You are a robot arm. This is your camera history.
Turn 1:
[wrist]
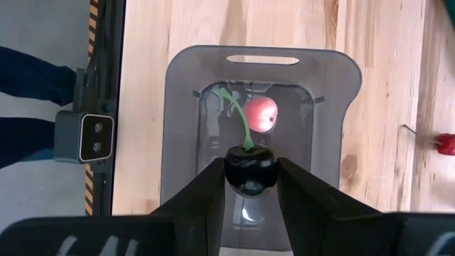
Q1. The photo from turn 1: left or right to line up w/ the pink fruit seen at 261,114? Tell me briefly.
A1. It's right for the pink fruit seen at 261,114.

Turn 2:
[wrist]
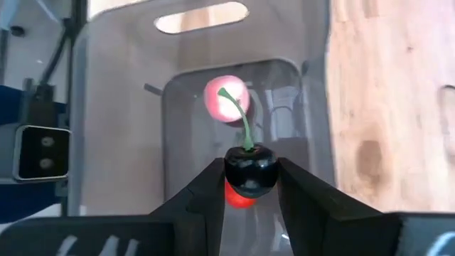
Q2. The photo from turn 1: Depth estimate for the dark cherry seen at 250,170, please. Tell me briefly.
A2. Maybe 3.8 in.

